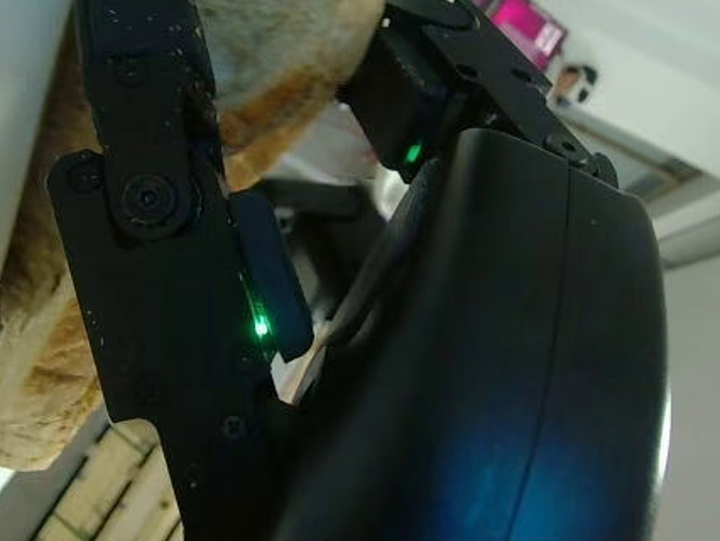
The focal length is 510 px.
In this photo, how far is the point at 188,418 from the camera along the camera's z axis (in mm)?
71

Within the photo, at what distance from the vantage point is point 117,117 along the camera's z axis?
0.073 metres

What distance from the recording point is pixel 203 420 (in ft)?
0.234

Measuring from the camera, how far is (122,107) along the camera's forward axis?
2.89 inches

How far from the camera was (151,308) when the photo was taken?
0.236ft

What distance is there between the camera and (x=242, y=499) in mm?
71

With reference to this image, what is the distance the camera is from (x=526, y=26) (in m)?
1.547

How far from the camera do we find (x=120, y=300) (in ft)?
0.235
